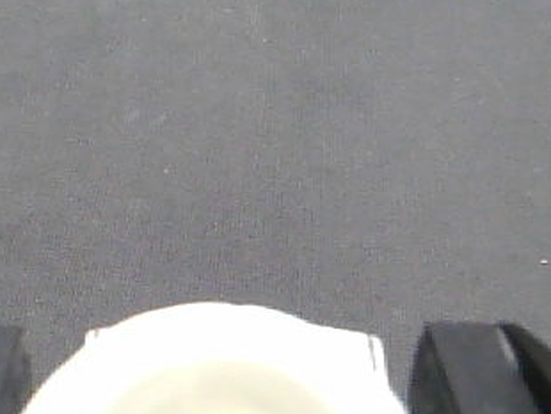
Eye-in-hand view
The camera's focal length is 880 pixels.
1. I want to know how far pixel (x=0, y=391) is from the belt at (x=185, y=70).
0.535m
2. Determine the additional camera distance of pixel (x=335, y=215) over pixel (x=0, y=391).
0.451m
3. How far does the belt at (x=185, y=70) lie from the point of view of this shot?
0.616m
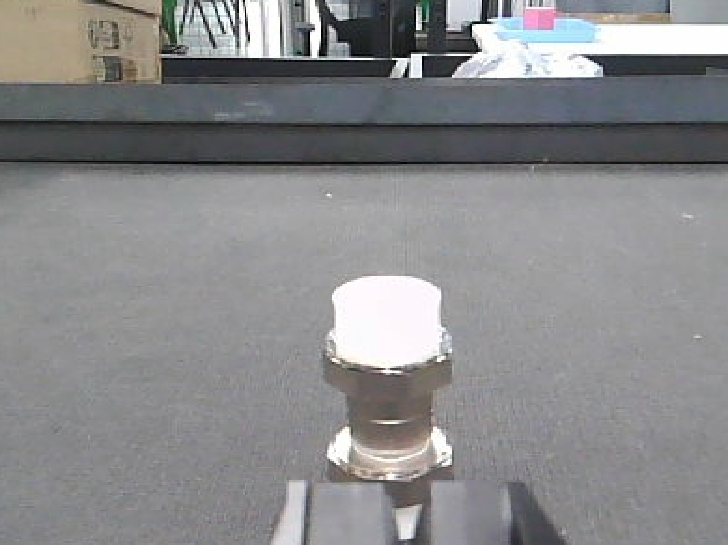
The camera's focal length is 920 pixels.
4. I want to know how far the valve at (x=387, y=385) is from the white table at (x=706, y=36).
2.173m
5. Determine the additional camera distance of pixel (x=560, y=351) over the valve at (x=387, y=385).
0.200m
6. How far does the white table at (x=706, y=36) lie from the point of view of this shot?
2.229m
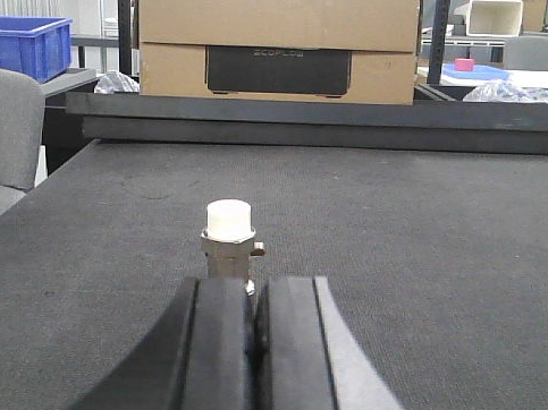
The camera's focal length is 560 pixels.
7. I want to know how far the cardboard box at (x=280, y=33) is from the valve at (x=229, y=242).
0.564m
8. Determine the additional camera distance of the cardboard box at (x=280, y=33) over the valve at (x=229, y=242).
0.480m
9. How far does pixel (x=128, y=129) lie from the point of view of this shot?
0.885m
